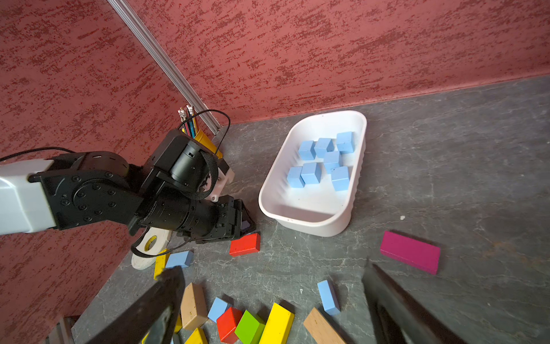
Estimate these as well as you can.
How far must you still advance to be level with the blue block at <331, 306>, in mm? Just the number.
Answer:
80
Measured only along the gripper's pointing direction, how far away from the fingertips is the white tub at <312, 209>, in mm? Just the number.
Answer:
233
Work out how much the end effector should move sideways and vertically to point at the blue block at <331, 306>. Measure in mm. Just the number. Count right and down as positive.
Answer:
73, 159
